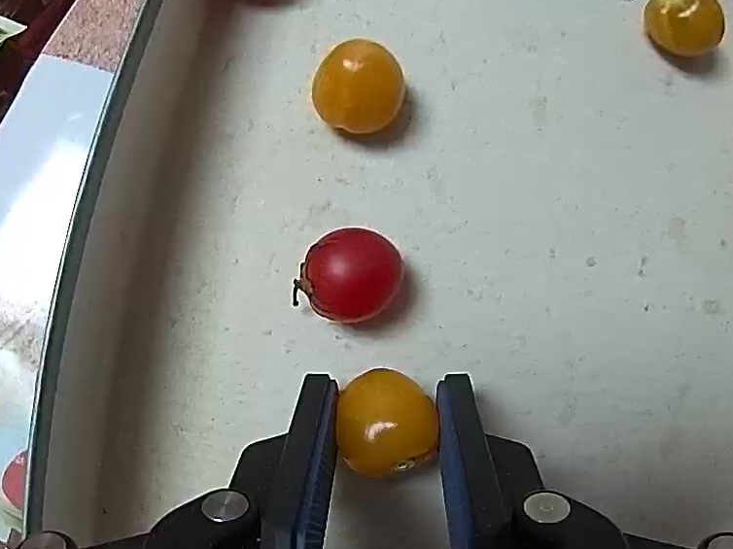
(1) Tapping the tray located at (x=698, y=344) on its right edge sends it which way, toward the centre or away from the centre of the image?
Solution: toward the centre
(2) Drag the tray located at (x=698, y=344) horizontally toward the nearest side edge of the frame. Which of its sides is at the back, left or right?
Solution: left
